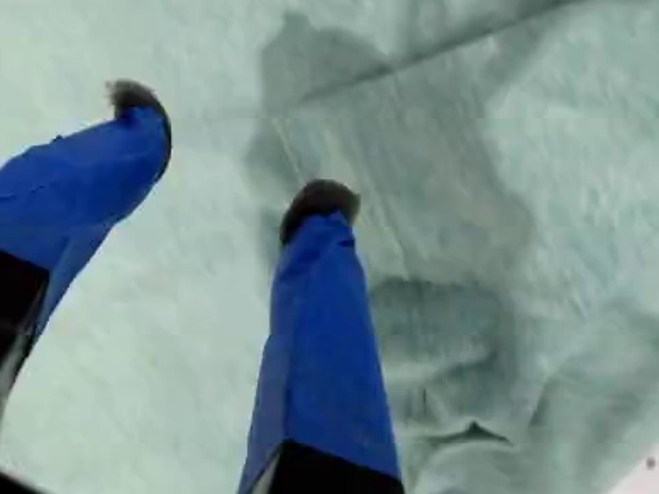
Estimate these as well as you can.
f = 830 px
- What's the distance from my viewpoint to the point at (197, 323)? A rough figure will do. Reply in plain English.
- The distance between the lens and the point at (197, 323) is 26 centimeters.
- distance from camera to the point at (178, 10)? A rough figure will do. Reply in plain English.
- The point at (178, 10) sits 22 centimeters from the camera.
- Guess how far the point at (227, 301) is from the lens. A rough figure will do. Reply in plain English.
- The depth of the point at (227, 301) is 25 centimeters.
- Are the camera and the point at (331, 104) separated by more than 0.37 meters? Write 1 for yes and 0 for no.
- 0
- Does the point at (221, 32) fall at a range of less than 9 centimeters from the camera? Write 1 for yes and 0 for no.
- 0
